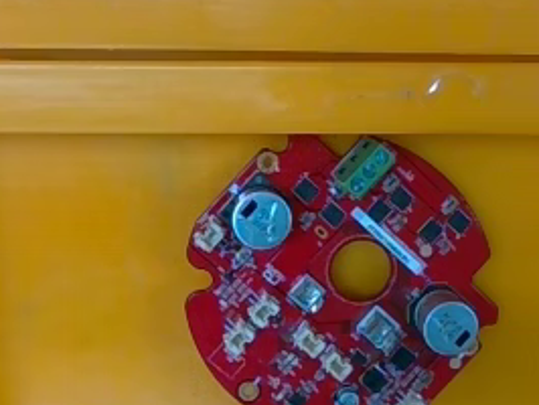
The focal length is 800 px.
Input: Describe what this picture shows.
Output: A red, roughly round circuit board with a hole in the middle and many electronic components is seen against a yellow surface.
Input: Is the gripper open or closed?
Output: No gripper is visible
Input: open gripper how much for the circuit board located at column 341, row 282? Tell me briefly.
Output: 9.1 cm or so.
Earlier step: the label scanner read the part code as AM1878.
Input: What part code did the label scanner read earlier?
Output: The label scanner read the part code AM1878.
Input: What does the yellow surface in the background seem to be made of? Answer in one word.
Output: Metal
